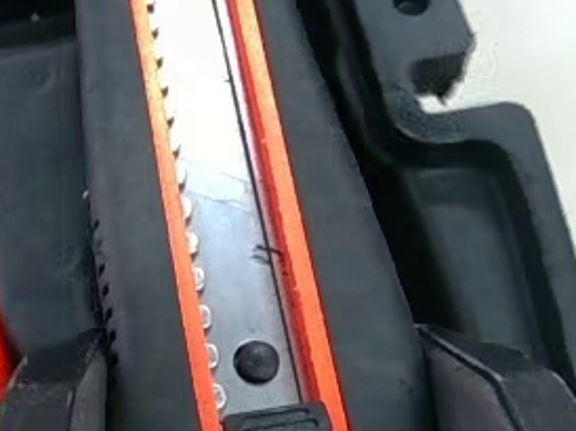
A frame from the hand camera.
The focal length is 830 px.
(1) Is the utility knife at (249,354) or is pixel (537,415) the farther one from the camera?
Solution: utility knife at (249,354)
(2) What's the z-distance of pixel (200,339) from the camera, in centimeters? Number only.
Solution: 9.8
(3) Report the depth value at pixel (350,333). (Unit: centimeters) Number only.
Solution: 10.1
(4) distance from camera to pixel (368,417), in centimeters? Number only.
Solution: 9.6
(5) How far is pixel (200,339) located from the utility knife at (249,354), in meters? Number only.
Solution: 0.008
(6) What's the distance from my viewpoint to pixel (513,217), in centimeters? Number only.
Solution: 10.3
